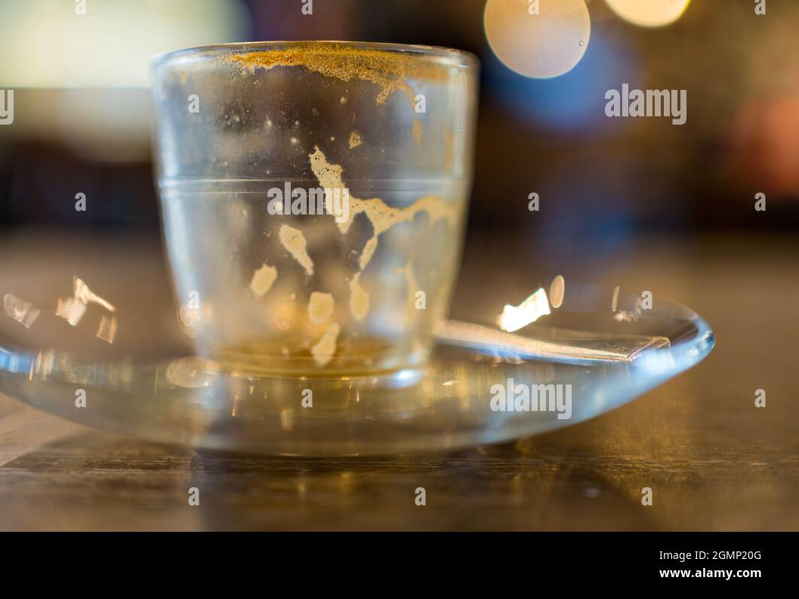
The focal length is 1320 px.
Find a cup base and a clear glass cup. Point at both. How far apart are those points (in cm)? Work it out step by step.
Cup base: pixel (319, 361), depth ≈ 24.2 cm
Clear glass cup: pixel (315, 198), depth ≈ 23.8 cm
Difference across the image ≈ 3.0 cm
Depth difference = 24.2 - 23.8 = 0.4 cm
Distance = √(difference across the image² + depth difference²) = √(3.0² + 0.4²) = 3.0 cm
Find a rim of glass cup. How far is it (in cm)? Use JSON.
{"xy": [304, 46], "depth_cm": 23.4}
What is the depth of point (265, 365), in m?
0.245
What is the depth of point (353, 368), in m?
0.244
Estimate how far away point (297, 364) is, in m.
0.243
